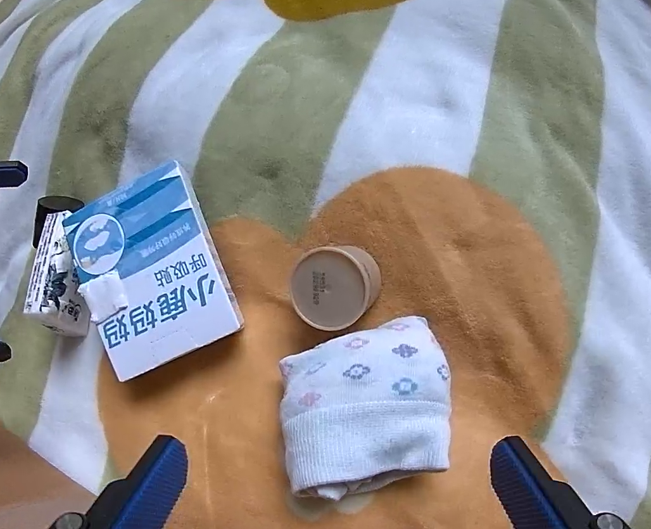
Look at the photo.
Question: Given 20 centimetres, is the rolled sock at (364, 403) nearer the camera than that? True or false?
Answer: True.

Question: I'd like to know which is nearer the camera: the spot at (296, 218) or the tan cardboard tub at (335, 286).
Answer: The nearer one is the tan cardboard tub at (335, 286).

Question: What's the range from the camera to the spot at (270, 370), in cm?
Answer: Maybe 16.3 centimetres.

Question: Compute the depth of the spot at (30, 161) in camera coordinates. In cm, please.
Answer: Estimated at 21.3 centimetres.

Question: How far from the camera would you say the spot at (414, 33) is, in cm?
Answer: Estimated at 19.1 centimetres.

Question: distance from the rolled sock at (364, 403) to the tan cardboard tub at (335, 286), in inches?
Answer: Estimated: 1.8 inches.

